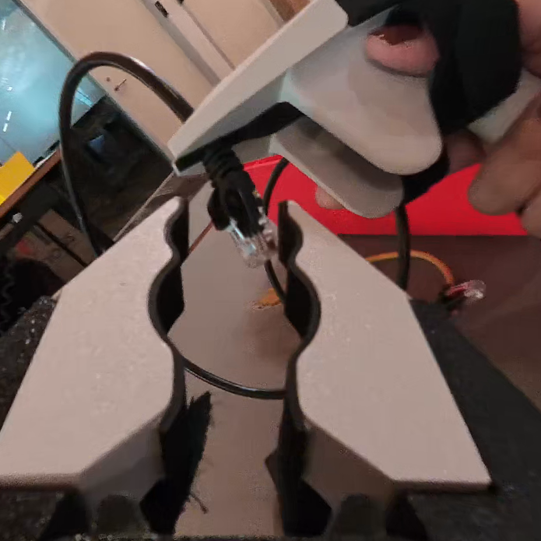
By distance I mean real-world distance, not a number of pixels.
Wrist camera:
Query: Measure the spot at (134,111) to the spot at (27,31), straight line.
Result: 1059 mm
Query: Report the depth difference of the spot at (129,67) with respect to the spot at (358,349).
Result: 73 mm
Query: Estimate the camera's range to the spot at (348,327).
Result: 89 mm
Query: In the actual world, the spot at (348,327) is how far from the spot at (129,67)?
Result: 125 mm
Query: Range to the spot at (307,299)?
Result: 100 mm
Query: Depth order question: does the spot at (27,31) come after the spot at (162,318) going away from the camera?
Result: yes
